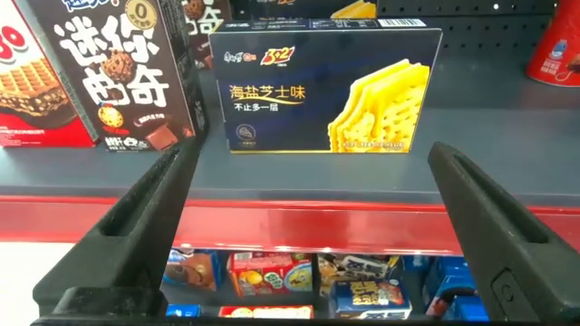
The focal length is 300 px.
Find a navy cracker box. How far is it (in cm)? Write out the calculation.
Pixel: (326, 91)
Opposite edges: (217, 85), (426, 87)
Apparent size = √((426 - 217)² + (87 - 85)²) = 209 px
True size ≈ 16.2 cm
Distance from the camera = focal length × true size / apparent size = 300 × 16.2 / 209 = 23.3 cm
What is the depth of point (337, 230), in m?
0.232
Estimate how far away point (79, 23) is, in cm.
20.8
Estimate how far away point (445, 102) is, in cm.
33.1
